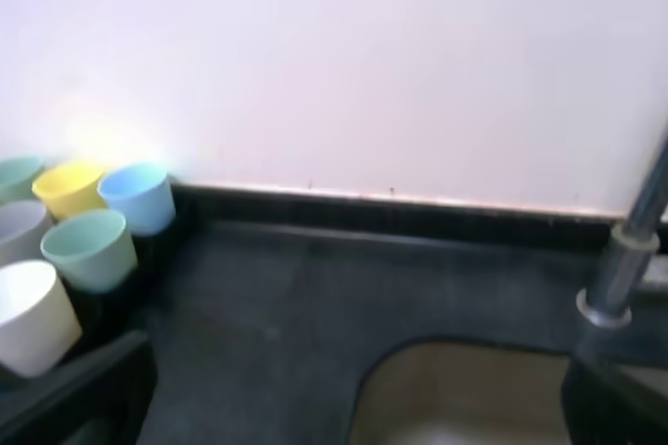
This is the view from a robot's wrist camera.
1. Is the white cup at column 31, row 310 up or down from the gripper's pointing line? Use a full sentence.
In the gripper's frame, pointing straight at the white cup at column 31, row 310 requires the gripper to move down.
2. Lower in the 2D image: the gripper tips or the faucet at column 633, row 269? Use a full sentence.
The gripper tips are lower in the 2D image.
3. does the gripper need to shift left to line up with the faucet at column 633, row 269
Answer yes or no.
no
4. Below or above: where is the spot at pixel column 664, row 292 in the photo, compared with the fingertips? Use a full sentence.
In the photo, the spot at pixel column 664, row 292 is above the fingertips.
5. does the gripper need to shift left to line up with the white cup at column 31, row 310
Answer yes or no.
yes
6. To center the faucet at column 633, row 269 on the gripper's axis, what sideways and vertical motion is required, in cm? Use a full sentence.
The in-plane displacement from the gripper axis to the faucet at column 633, row 269 amounts to 23.3 centimeters right and 13.4 centimeters down.
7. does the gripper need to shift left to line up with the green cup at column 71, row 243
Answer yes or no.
yes
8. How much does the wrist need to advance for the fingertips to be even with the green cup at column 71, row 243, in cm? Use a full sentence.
The along-axis distance from the fingertips to the green cup at column 71, row 243 works out to 28.1 centimeters.
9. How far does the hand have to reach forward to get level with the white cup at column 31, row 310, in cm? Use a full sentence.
Ignoring sideways offset, the white cup at column 31, row 310 is ahead of the fingertips along the gripper's pointing direction by 18.3 centimeters.
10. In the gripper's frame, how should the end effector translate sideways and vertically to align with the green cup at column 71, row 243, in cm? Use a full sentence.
The in-plane displacement from the gripper axis to the green cup at column 71, row 243 amounts to 29.4 centimeters left and 14.5 centimeters down.
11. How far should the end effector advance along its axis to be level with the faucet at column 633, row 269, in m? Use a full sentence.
The remaining forward travel before the fingers are even with the faucet at column 633, row 269 is 0.232 meters.
